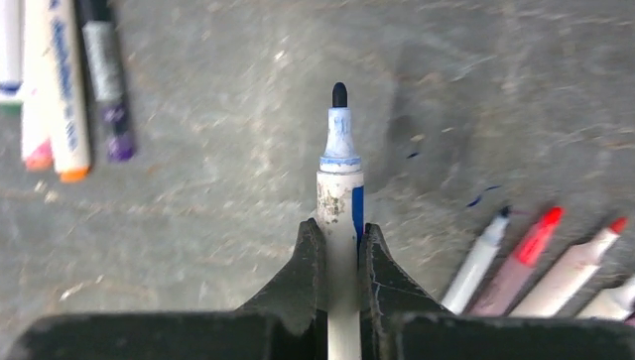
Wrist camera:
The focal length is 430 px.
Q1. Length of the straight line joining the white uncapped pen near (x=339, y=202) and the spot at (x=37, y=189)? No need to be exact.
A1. approximately 180 mm

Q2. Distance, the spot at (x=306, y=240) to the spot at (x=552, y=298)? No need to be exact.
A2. approximately 113 mm

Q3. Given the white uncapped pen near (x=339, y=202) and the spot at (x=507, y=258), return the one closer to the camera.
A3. the white uncapped pen near (x=339, y=202)

